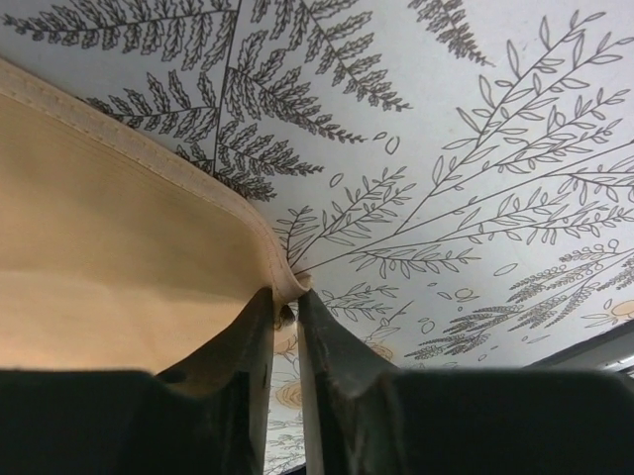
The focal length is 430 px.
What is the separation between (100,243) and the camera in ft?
0.403

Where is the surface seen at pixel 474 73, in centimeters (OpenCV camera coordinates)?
(3.4, -3.6, 9.5)

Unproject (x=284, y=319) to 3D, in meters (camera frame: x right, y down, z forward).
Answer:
(-0.012, 0.030, 0.157)

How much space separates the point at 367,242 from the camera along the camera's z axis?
13.3cm

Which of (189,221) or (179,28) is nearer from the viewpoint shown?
(179,28)

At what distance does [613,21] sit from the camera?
0.295ft

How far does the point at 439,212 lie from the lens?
12.6cm

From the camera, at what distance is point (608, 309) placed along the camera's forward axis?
171 millimetres

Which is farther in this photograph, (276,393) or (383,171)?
(276,393)

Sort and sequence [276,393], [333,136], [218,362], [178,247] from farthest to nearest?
[276,393]
[178,247]
[333,136]
[218,362]

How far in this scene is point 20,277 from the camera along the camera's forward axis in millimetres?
131

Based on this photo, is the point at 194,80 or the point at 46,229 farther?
the point at 46,229

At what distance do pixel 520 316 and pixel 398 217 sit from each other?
7.9 centimetres

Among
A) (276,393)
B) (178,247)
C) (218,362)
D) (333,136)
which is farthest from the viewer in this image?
(276,393)

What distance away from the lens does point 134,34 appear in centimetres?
8.3

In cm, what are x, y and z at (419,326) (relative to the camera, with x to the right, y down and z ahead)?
(4.0, 3.5, 17.1)

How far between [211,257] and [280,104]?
0.183 feet

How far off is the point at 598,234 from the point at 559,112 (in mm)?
53

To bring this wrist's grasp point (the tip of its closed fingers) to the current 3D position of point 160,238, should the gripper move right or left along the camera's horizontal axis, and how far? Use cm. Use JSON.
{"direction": "left", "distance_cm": 3.5}

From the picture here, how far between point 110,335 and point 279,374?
0.248 ft

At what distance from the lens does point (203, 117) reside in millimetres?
97

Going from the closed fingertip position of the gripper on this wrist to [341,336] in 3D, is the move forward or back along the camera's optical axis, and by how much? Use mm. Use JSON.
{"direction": "back", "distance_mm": 51}

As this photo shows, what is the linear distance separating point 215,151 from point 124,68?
2.7cm

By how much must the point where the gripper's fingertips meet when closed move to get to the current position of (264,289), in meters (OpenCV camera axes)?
(-0.006, -0.003, -0.010)

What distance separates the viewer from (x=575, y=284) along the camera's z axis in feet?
0.514

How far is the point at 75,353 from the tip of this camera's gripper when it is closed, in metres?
0.094

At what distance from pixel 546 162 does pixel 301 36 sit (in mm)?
72
